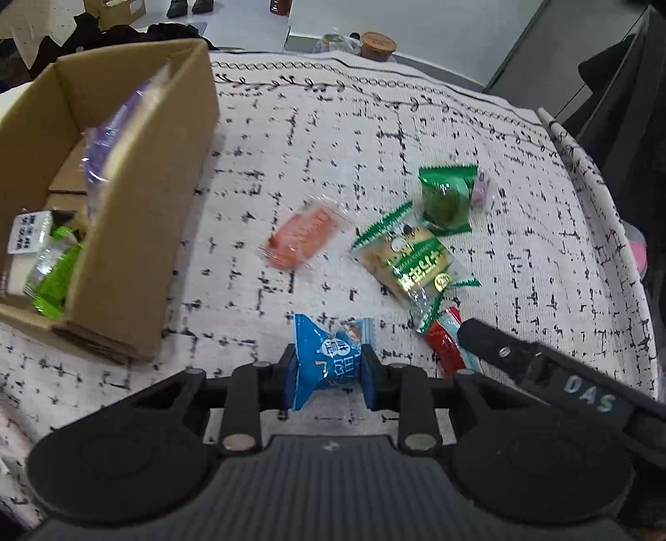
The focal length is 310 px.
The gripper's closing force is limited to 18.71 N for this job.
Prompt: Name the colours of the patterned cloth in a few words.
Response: White with black markings

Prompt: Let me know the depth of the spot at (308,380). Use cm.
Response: 13.0

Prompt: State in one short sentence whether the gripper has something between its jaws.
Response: Yes, there is a small wrapped packet between its jaws.

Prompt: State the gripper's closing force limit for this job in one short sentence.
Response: The closing force limit is 18.71 N.

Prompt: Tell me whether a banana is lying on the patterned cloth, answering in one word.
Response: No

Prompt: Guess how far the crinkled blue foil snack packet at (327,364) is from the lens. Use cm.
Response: 13.2

